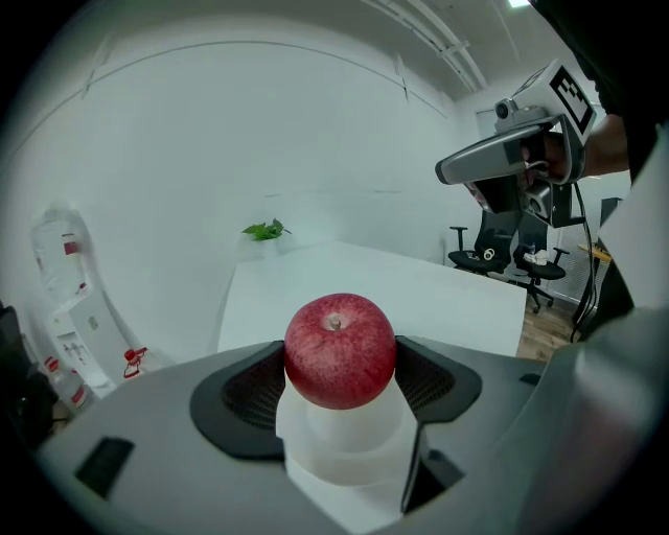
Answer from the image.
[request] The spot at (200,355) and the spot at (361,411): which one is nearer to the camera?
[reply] the spot at (361,411)
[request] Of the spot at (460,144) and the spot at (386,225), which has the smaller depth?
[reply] the spot at (386,225)
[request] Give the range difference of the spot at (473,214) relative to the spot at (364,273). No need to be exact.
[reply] 1.44 metres
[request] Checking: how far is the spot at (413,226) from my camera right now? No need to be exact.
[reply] 1.30 metres
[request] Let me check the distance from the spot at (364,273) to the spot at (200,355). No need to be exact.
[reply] 1.08 metres
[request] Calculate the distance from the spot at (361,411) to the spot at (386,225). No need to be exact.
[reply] 1.15 metres
